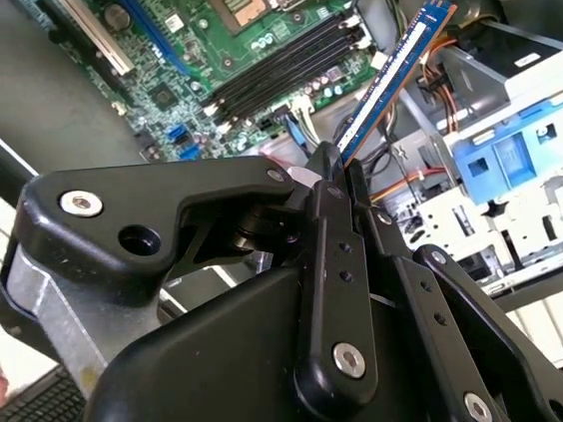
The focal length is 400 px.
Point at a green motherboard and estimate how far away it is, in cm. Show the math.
Location: (190, 15)
Edges: (67, 51), (368, 51)
Size in the image = 368 − 67 = 301 px
Real size ≈ 27.2 cm
Depth = focal length × real size / size in the image = 400 × 27.2 / 301 = 36.1 cm
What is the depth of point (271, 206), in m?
0.10
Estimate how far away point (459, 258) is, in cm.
29.1
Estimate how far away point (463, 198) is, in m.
0.27
